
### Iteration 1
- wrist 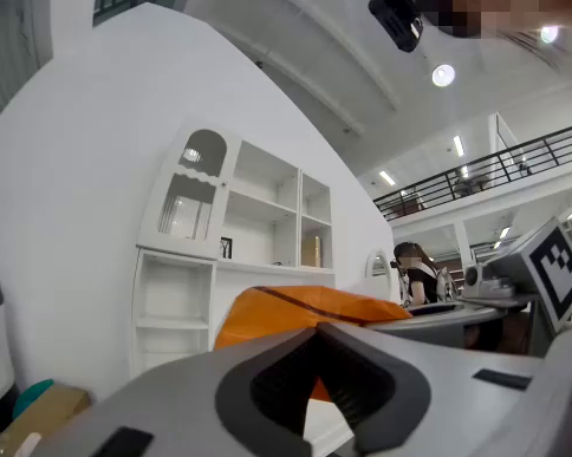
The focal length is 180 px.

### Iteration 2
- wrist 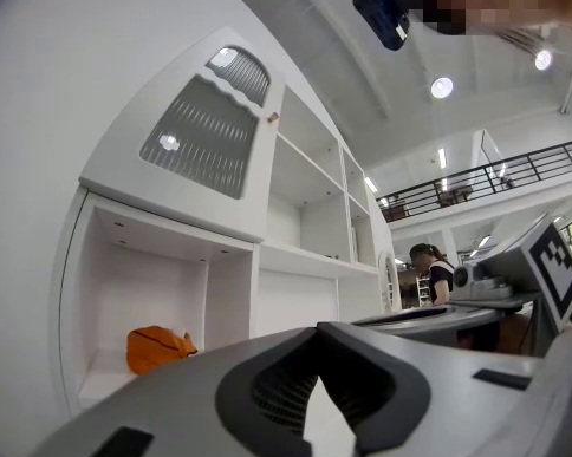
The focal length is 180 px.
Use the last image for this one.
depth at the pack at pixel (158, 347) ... 207 mm
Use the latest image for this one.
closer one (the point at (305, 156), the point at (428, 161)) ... the point at (305, 156)
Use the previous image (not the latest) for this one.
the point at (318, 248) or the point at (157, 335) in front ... the point at (157, 335)
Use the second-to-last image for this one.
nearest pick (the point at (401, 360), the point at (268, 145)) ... the point at (401, 360)
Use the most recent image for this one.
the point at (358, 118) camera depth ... 3629 mm
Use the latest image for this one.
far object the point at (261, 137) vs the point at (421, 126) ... the point at (421, 126)
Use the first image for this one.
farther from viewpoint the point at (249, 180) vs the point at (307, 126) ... the point at (307, 126)
